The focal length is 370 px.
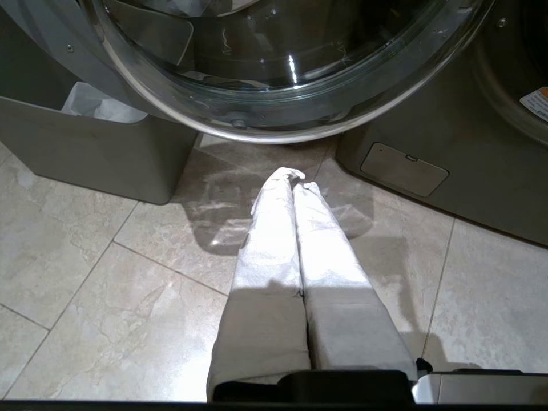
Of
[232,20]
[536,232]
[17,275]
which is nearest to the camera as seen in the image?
[232,20]

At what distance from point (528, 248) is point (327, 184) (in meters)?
0.48

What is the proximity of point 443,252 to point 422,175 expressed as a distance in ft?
0.61

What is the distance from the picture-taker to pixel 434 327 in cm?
77.4

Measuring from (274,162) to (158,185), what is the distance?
0.965 ft

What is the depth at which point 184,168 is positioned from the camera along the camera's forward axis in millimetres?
888

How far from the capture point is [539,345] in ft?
2.55

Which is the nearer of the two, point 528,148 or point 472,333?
point 528,148

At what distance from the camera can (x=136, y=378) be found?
0.67 metres

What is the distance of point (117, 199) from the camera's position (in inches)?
32.85

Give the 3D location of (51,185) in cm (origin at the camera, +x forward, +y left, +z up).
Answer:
(83.6, 51.3, 4.7)

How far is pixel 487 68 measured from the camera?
1.954 feet

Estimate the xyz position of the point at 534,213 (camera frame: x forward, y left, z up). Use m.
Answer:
(0.788, -0.531, -0.017)

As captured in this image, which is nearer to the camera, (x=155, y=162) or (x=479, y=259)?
(x=155, y=162)

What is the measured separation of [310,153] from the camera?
3.088ft

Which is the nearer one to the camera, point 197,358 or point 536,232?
point 197,358

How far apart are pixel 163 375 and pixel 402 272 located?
53.1 cm

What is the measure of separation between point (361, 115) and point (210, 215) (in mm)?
521

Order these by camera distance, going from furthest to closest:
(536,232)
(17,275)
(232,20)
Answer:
(536,232)
(17,275)
(232,20)

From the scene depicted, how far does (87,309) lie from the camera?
0.72 m

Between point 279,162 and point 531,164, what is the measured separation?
50.5cm

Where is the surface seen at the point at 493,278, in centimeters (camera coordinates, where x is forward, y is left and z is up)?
(83.6, -47.8, -15.9)

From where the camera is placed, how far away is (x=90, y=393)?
2.147 ft
